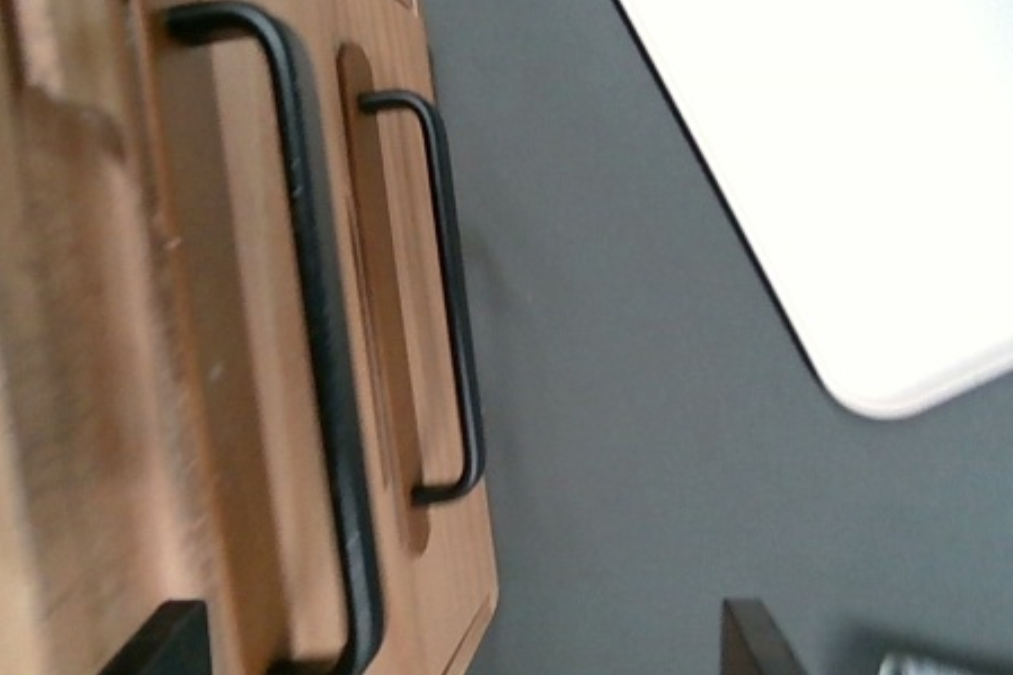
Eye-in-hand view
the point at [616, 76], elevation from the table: 0.000 meters
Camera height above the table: 0.469 meters
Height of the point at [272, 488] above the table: 0.253 meters
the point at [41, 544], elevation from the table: 0.330 meters
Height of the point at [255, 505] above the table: 0.264 meters
